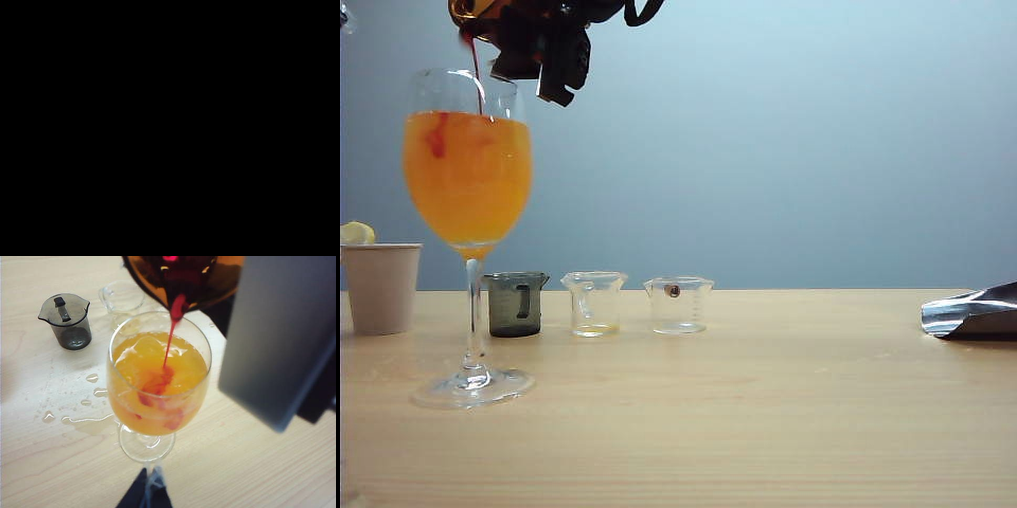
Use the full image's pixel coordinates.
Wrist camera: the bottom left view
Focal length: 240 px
whats the distance gripper tips -> the grenadine at (178, 307)
Report lengths in millimetres. Leave out the unit. -> 77
How far away from the fingertips is the cup at (178, 272), in millimetres? Leave out the unit. -> 95
How far must the jaws travel forward to reach the level of the goblet at (158, 377), in millimetres? Leave out the unit. -> 82
